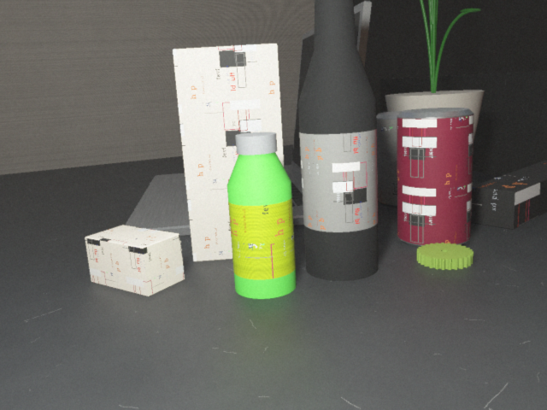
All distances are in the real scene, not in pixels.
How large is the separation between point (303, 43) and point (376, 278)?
21.60 inches

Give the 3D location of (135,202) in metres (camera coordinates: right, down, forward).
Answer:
(-0.197, -0.004, 0.751)

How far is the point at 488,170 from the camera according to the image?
3.468ft

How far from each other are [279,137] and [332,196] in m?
0.09

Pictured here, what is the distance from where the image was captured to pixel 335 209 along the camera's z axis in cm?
40.0

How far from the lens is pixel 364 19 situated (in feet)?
1.75

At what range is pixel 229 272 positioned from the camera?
0.45 m

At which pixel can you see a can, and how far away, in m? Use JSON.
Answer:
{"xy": [434, 175], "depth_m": 0.453}

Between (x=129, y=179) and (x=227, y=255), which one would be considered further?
(x=129, y=179)

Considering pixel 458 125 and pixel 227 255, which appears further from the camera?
pixel 227 255

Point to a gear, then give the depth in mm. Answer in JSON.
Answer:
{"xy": [444, 256], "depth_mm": 428}

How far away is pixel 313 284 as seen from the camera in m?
0.41

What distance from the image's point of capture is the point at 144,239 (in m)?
0.41

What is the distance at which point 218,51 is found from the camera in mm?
438

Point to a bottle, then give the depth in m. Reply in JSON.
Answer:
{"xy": [261, 219], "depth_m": 0.374}

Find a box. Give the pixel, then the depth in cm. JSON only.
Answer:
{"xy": [211, 123], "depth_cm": 45.1}

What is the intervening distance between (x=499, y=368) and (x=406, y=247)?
210 mm

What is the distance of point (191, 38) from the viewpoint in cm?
117.7

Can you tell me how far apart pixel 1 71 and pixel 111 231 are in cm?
79.7

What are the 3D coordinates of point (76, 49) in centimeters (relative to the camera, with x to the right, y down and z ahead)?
(-41.2, -32.4, 110.1)

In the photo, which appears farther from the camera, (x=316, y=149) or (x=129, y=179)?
(x=129, y=179)
